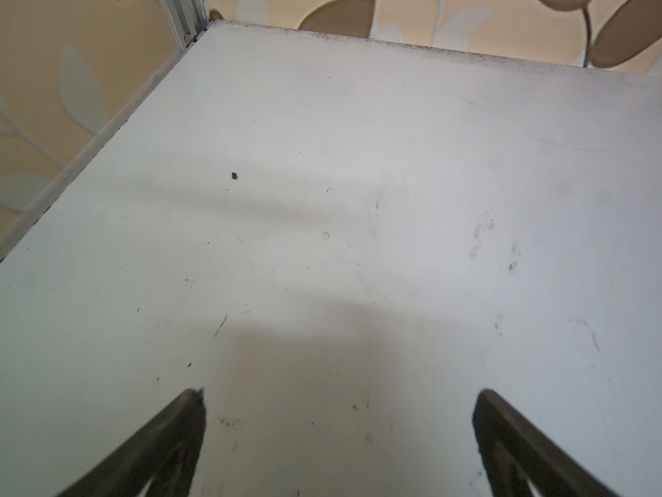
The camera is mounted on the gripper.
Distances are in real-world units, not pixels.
the spot at pixel (437, 199)–the spot at pixel (65, 208) distance: 26.4 centimeters
3D dist the spot at pixel (579, 369) to the spot at pixel (47, 250): 31.7 centimeters
lens-to-spot at pixel (65, 208) distance: 20.1 centimeters
farther object (the spot at pixel (579, 369) | the spot at pixel (437, 199)): the spot at pixel (437, 199)
the spot at pixel (47, 250) camera range: 17.9 centimeters
the spot at pixel (72, 221) camera distance: 19.3 centimeters
range to the spot at pixel (526, 335): 15.1 centimeters
